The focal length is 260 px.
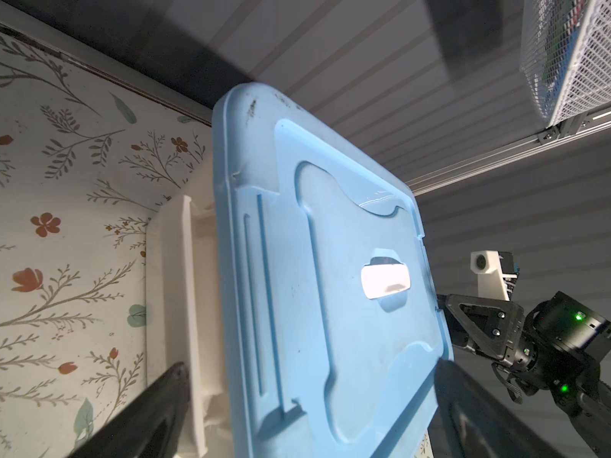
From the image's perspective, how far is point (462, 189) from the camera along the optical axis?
710 mm

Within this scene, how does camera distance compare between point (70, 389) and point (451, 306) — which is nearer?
point (70, 389)

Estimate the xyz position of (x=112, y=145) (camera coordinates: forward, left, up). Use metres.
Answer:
(0.250, 0.184, 0.074)

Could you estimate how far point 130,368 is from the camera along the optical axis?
22.0 cm

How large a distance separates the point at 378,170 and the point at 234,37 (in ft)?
0.70

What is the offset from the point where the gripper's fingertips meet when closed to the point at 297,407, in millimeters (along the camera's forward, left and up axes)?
(24, 6, -25)

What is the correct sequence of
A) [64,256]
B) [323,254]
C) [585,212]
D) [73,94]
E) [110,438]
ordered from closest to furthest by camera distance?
[110,438] → [323,254] → [64,256] → [73,94] → [585,212]

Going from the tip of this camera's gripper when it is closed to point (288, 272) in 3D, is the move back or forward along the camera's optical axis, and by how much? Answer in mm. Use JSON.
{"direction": "forward", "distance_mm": 41}

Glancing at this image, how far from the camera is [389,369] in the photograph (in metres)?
0.19

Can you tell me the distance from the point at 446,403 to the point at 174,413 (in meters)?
0.09

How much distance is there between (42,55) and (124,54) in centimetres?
8.2

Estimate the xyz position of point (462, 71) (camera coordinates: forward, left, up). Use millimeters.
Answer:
(381, -237, 222)

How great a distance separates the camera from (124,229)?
0.24 meters

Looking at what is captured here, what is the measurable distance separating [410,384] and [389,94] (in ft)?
1.25

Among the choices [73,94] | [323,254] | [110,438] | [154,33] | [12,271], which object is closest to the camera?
[110,438]

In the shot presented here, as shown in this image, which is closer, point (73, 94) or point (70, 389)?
point (70, 389)

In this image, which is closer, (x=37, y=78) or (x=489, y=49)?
(x=37, y=78)

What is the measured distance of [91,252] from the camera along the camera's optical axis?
21.9 centimetres

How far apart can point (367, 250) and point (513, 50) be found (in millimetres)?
376

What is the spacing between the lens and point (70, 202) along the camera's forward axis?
21.6 centimetres

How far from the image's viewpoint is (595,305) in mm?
525

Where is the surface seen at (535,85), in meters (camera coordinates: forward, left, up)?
(0.295, -0.272, 0.159)

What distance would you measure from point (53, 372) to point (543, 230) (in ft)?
2.78

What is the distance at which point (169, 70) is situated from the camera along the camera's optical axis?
1.038 feet

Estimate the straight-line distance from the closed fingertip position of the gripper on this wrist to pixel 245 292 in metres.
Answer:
0.04

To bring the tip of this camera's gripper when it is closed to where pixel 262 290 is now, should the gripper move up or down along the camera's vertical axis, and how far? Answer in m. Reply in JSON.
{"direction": "up", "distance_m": 0.025}

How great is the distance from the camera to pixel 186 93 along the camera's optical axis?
0.35 metres
